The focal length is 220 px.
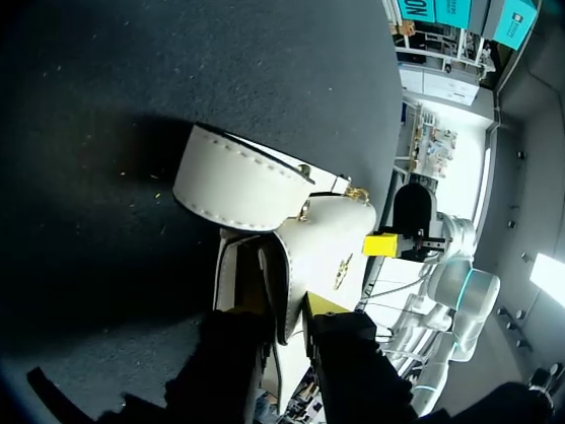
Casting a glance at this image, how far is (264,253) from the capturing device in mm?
88

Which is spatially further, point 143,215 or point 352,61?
point 352,61

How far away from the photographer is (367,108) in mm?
244

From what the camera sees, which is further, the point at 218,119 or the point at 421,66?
the point at 421,66

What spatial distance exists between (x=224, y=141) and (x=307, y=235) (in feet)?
0.213

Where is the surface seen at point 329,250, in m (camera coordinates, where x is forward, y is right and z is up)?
(0.116, 0.026, -0.021)

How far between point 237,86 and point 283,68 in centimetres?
3.7

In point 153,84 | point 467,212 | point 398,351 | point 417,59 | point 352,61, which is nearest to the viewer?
point 153,84

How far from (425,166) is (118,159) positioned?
5.352m

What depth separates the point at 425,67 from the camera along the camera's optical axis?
8.166 feet

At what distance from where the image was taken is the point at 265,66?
0.089 m

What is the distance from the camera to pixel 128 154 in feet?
0.176

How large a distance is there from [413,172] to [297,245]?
4.905 meters

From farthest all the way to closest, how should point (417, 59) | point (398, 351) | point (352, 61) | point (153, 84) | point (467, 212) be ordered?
point (467, 212) → point (417, 59) → point (398, 351) → point (352, 61) → point (153, 84)

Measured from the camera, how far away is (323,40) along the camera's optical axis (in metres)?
0.120

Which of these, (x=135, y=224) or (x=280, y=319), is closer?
(x=135, y=224)

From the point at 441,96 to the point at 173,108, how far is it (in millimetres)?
5175

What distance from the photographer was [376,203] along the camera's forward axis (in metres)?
0.488

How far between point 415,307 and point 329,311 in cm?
215.3

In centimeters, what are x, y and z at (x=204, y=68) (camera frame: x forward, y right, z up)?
(6.5, -3.0, 5.5)

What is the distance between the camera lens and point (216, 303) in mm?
105

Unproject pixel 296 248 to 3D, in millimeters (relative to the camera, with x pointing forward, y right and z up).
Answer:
(90, 6, -15)

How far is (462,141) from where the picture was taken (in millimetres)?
3582
